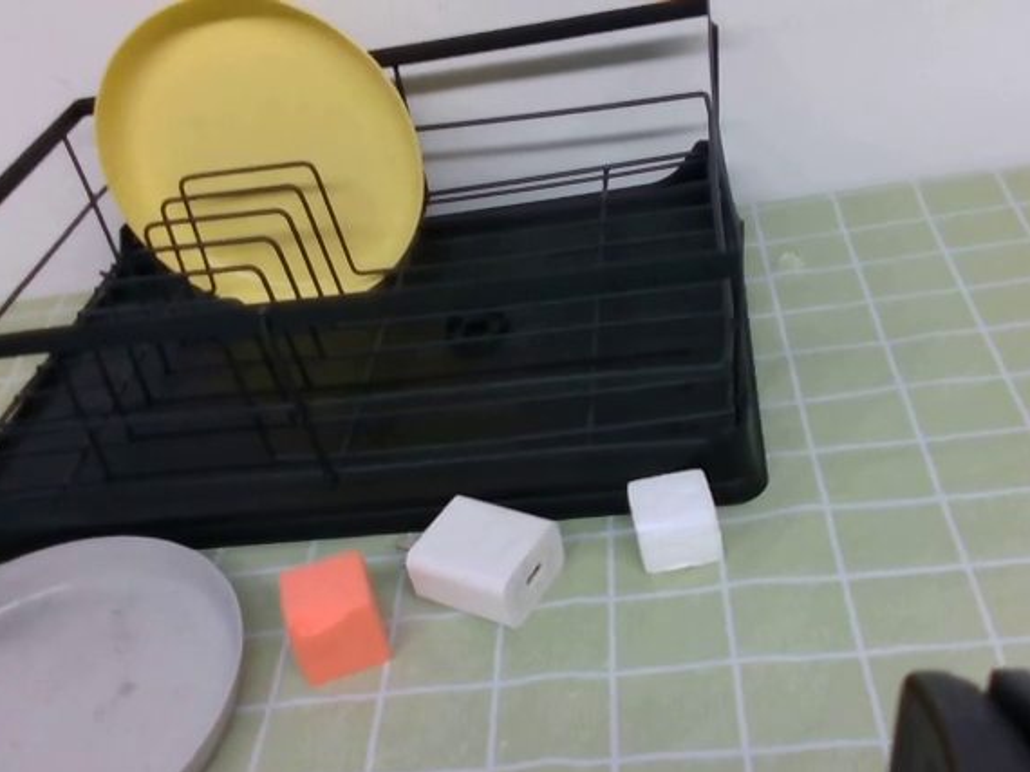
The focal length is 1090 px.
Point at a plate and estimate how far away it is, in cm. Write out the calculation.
Location: (221, 85)
Edges: (100, 151), (420, 151)
Apparent size = 420 - 100 = 320 px
Real size ≈ 18.2 cm
Depth = focal length * real size / apparent size = 1090 * 18.2 / 320 = 62.0 cm
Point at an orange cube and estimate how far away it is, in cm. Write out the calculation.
Location: (329, 606)
Edges: (316, 564), (349, 673)
Apparent size = sqrt((349 - 316)^2 + (673 - 564)^2) = 114 px
Real size ≈ 4.9 cm
Depth = focal length * real size / apparent size = 1090 * 4.9 / 114 = 46.9 cm
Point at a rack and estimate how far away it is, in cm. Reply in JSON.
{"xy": [550, 353], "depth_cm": 61.2}
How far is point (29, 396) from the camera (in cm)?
62.7
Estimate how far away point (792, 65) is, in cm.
68.1
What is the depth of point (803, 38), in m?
0.670
